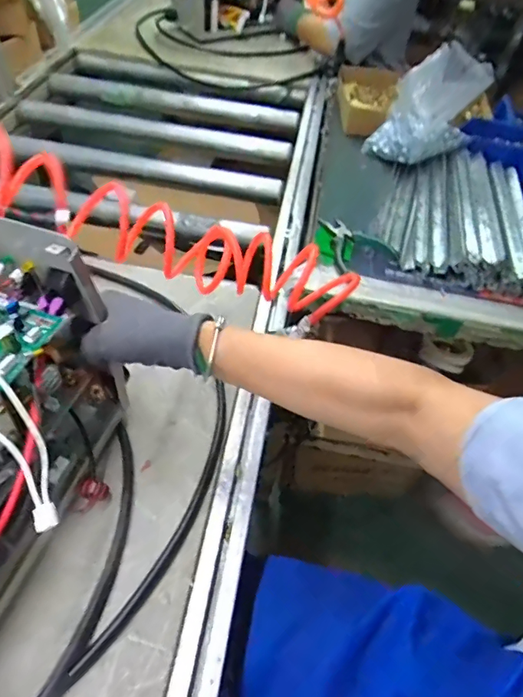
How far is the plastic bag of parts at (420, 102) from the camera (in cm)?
88.2
